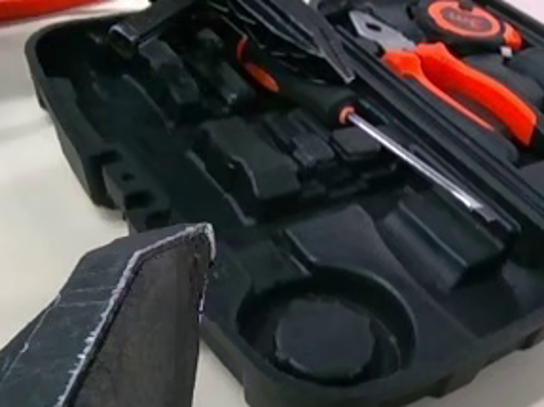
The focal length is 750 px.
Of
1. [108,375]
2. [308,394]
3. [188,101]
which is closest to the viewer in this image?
[108,375]

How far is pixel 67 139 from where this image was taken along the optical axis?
300 millimetres

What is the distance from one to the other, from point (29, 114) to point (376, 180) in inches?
6.14

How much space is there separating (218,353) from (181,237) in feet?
0.516

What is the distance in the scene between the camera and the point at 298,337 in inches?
9.63

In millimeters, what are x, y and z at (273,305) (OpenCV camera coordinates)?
(1, 35, 257)

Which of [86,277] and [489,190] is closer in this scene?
[86,277]

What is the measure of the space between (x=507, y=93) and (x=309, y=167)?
12.5cm

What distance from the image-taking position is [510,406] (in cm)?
24.5

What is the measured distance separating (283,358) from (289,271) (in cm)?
3.9

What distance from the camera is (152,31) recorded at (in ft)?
1.187

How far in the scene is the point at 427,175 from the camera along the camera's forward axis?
31.3cm

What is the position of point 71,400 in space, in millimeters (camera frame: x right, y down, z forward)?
(-16, 16, 62)

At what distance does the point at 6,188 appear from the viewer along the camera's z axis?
1.014 ft

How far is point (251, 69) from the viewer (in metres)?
0.366

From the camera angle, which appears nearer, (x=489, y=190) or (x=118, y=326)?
(x=118, y=326)

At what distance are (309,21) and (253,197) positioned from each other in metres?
0.106

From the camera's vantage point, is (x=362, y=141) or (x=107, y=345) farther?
(x=362, y=141)

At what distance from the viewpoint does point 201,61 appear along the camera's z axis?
368mm

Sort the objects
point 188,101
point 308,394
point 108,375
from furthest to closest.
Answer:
1. point 188,101
2. point 308,394
3. point 108,375

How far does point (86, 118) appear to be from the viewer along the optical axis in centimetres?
30.9

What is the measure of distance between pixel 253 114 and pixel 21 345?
0.288 meters

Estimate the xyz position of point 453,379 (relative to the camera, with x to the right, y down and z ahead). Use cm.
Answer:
(6.0, 5.8, 23.7)
